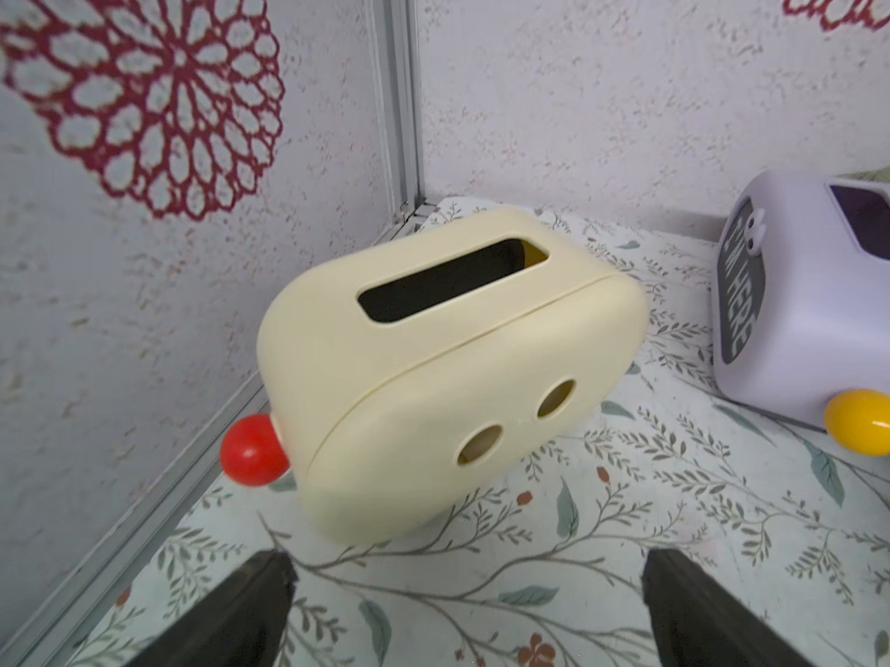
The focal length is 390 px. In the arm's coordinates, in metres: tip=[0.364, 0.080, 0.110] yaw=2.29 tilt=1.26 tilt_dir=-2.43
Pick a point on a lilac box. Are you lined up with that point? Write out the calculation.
Lilac box: at (875, 311)
Spot straight below the gripper: (473, 655)
Error right in the image ~ 0.186 m
Error up in the image ~ 0.109 m
Image right, in the arm's axes = (cos(yaw), sin(yaw)) = (cos(2.29), sin(2.29)) = (-0.659, 0.752)
Image up, in the arm's axes = (-sin(yaw), cos(yaw)) = (-0.752, -0.659)
Move = error right * image right + error up * image up = 0.186 * (-0.659, 0.752) + 0.109 * (-0.752, -0.659) = (-0.205, 0.068) m
New position = tip + move = (0.364, 0.080) + (-0.205, 0.068) = (0.159, 0.148) m
Length of the move = sqrt((-0.205)**2 + 0.068**2) = 0.216 m
Lined up (within 0.02 m)? 0.216 >= 0.02, so no
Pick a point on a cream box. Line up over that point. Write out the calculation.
Cream box: at (447, 364)
Spot straight below the gripper: (473, 655)
Error right in the image ~ -0.011 m
Error up in the image ~ 0.064 m
Image right, in the arm's axes = (cos(yaw), sin(yaw)) = (cos(2.29), sin(2.29)) = (-0.659, 0.752)
Image up, in the arm's axes = (-sin(yaw), cos(yaw)) = (-0.752, -0.659)
Move = error right * image right + error up * image up = -0.011 * (-0.659, 0.752) + 0.064 * (-0.752, -0.659) = (-0.041, -0.050) m
New position = tip + move = (0.364, 0.080) + (-0.041, -0.050) = (0.323, 0.030) m
Length of the move = sqrt((-0.041)**2 + (-0.050)**2) = 0.065 m
Already lined up (within 0.02 m)? 0.065 >= 0.02, so no
